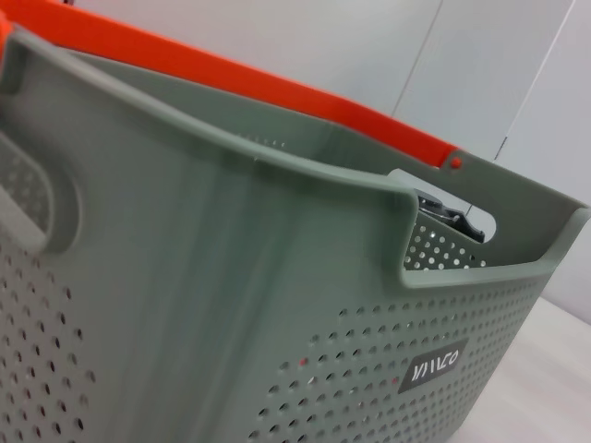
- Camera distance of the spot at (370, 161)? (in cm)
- 51.4 cm.
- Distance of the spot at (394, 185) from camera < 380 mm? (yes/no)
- Yes.
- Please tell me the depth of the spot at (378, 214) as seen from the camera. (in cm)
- 18.1 cm.
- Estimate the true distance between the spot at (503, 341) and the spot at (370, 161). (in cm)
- 20.5 cm.
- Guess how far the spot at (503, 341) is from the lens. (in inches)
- 14.7 in.
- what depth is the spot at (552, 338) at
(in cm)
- 73.0 cm.
